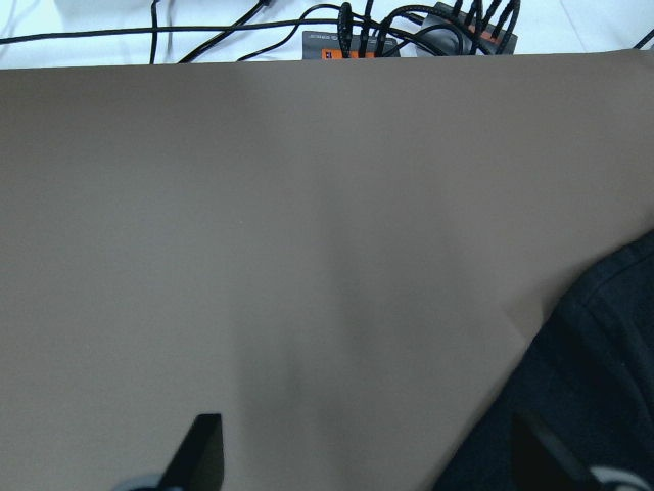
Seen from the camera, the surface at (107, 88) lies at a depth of 339 mm.
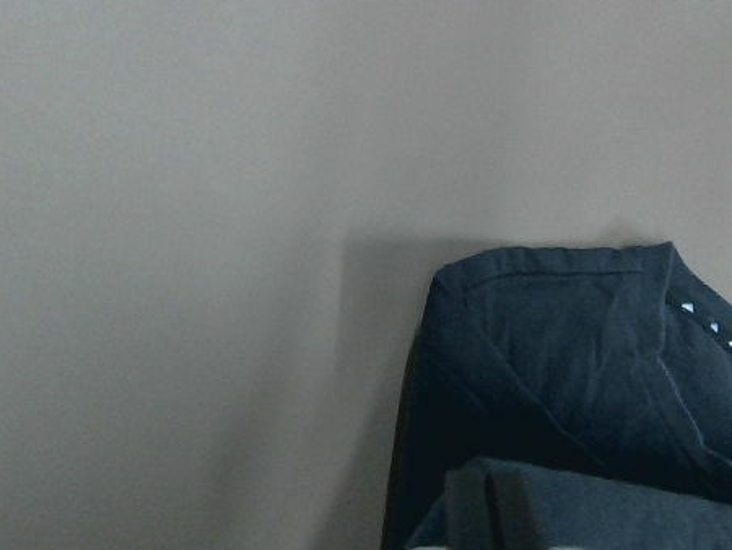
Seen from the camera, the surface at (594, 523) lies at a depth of 247 mm.
